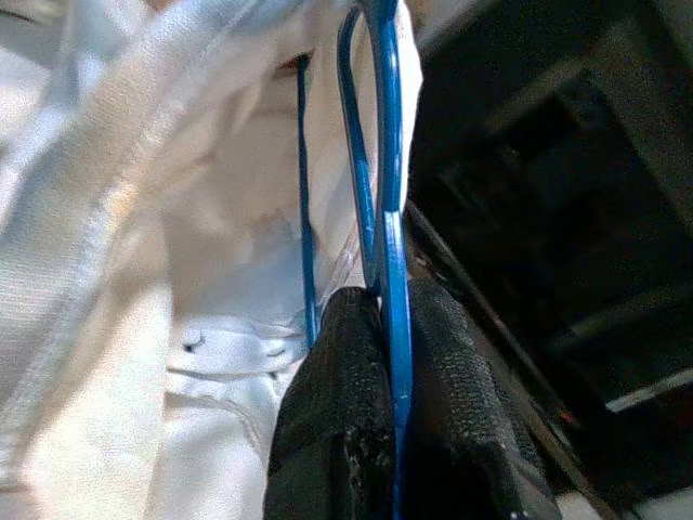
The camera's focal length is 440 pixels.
**Question:** what depth is the surface at [382, 234] at
**Answer:** The depth is 77 millimeters.

**Question:** Please give distance of the surface at [399, 388] from the surface at [413, 395].
**Answer:** approx 2 millimeters

**Question:** What's the camera's distance to the surface at [374, 23]?
**Answer:** It's roughly 74 millimeters from the lens.

